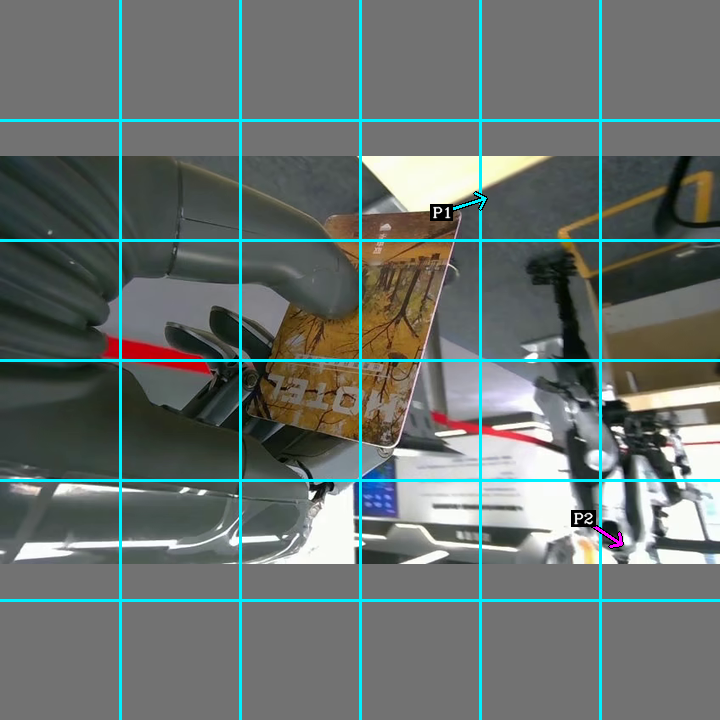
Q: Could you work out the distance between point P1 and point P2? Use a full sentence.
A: The Euclidean distance from point P1 to point P2 measures 154 cm.
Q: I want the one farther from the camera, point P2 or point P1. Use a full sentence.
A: Between point P2 and point P1, the object deeper in the scene is point P1.
